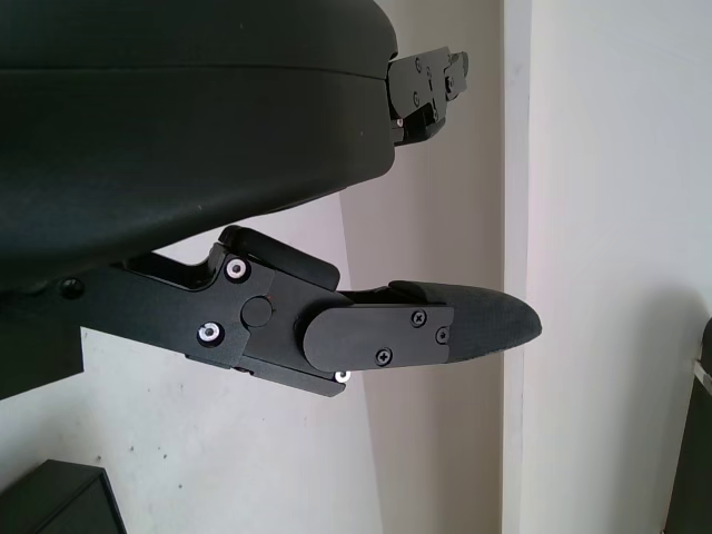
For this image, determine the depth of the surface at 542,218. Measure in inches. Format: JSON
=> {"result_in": 19.1}
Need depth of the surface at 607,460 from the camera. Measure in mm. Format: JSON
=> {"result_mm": 585}
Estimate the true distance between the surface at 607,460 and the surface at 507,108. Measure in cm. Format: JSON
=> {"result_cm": 48.4}
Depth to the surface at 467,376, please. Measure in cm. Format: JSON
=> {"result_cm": 60.8}
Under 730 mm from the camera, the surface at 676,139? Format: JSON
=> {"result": true}
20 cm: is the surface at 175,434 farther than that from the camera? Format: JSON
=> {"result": true}
